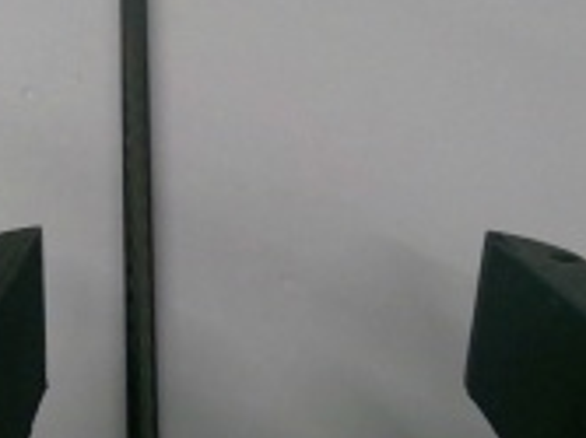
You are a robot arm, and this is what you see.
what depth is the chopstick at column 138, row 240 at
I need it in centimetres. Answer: Roughly 13.4 cm from the viewpoint.
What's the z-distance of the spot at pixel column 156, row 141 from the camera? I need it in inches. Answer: About 5.6 in from the camera.
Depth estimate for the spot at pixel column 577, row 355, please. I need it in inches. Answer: I'd estimate 3.3 in.
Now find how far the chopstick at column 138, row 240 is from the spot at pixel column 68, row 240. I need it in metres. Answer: Looks like 0.013 m.
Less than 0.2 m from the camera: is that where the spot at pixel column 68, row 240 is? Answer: Yes
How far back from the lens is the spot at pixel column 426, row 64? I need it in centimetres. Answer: Maybe 15.6 cm.
